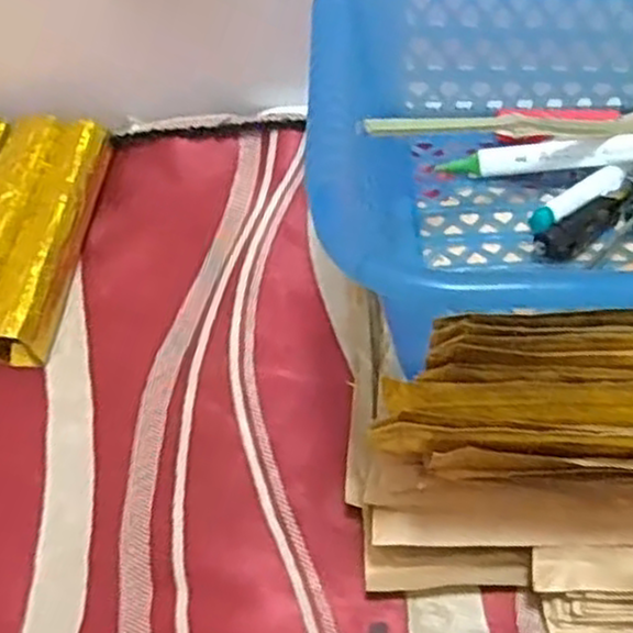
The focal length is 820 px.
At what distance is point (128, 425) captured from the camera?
34.5 cm

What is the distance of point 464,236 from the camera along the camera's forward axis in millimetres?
354

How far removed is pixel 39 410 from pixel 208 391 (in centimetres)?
6.8

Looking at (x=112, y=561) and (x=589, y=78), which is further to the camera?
(x=589, y=78)

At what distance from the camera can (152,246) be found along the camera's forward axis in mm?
403

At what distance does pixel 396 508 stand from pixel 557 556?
5.7cm

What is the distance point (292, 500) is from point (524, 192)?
0.570ft

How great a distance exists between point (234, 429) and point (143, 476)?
0.122 feet

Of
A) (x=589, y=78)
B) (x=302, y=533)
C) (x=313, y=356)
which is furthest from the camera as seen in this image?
(x=589, y=78)

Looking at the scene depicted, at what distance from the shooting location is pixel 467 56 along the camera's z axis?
1.326 ft

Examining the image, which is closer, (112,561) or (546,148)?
(112,561)

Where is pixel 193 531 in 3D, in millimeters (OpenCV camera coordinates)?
(-42, 76, 305)

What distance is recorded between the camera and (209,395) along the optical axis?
0.34 meters

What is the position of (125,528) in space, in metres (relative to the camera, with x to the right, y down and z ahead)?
(-0.067, 0.077, 0.315)

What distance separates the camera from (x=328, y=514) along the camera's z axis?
304mm

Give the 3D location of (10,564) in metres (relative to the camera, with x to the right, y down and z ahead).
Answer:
(-0.105, 0.087, 0.313)

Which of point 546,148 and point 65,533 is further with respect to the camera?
point 546,148

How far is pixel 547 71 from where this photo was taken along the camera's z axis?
40.1 centimetres

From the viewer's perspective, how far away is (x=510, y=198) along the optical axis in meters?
0.37

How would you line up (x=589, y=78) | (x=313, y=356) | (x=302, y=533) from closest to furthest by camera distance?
(x=302, y=533), (x=313, y=356), (x=589, y=78)

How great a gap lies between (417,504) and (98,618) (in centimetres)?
11.5

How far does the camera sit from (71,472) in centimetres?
33.5

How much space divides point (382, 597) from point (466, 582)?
1.16 inches
